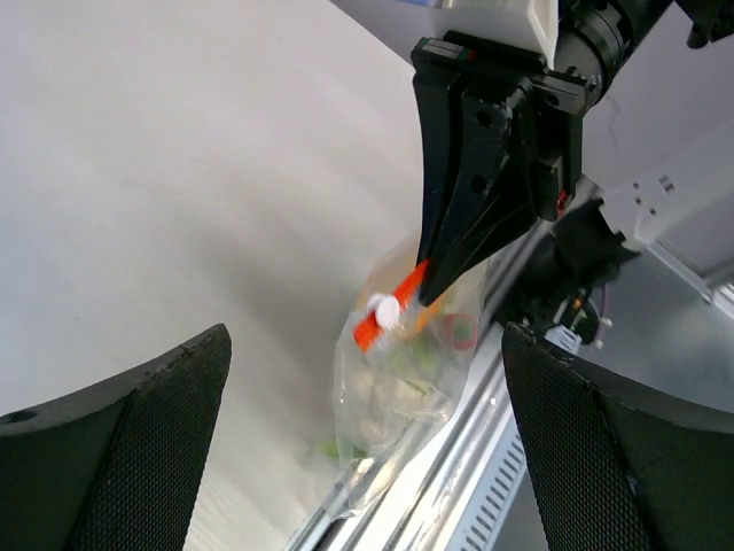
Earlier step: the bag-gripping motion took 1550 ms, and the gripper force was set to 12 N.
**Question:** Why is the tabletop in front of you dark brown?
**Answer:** It isn't brown; it's whitish.

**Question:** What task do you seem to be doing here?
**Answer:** I seem to be handling a clear zip bag, perhaps to open or close it.

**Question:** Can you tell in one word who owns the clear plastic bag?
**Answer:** Unknown

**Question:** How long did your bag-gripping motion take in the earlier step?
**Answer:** 1550 ms

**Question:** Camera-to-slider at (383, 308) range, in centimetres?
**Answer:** 21.3 cm

